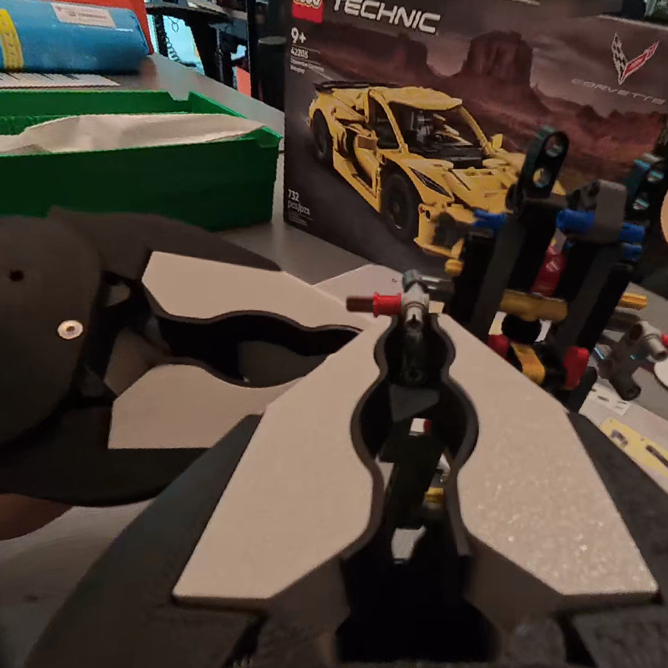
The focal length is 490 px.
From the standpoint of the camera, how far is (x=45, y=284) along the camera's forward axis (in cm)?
16.0

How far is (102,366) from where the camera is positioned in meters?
0.167

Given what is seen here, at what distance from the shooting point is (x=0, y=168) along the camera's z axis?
0.457 meters

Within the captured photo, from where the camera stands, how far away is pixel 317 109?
54.5 cm

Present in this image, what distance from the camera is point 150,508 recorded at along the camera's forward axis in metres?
0.081

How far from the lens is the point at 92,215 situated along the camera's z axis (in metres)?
0.176

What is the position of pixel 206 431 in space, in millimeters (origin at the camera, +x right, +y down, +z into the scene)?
(-34, 29, 146)

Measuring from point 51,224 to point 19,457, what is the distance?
0.070 meters

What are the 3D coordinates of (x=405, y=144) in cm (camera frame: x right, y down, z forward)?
(7.7, -18.6, 48.9)

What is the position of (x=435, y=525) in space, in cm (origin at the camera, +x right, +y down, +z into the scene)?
(4.0, 7.3, 17.5)

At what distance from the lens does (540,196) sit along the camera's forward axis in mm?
124

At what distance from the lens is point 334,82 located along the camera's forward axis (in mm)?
520

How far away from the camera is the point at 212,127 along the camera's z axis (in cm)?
56.3
